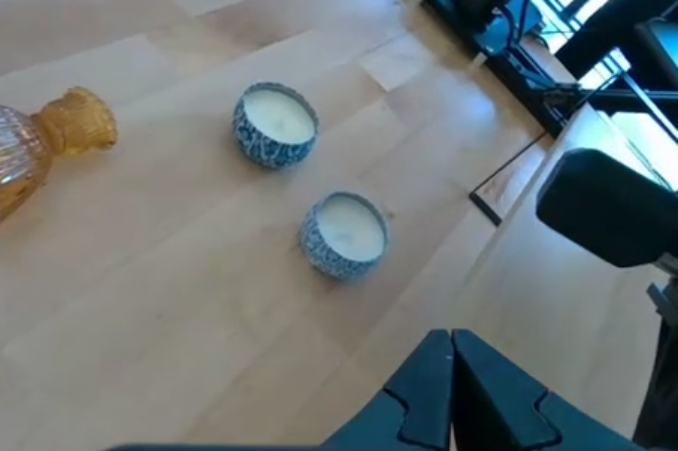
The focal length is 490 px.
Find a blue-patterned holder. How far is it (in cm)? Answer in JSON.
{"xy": [275, 154], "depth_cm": 35.2}
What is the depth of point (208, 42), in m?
0.394
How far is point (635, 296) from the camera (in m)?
0.297
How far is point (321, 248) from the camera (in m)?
0.333
